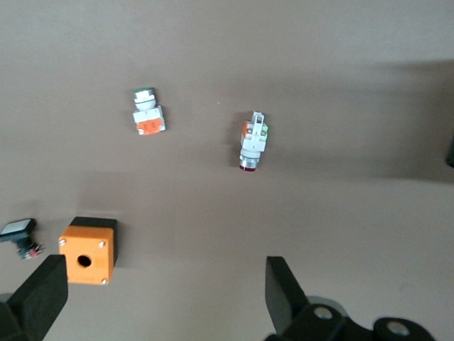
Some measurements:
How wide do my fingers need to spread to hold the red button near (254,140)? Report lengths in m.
0.036
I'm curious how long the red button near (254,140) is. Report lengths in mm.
84
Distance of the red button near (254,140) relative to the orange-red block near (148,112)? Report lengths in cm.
15.1
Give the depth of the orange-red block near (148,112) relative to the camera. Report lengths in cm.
46.8
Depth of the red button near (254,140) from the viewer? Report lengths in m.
0.465
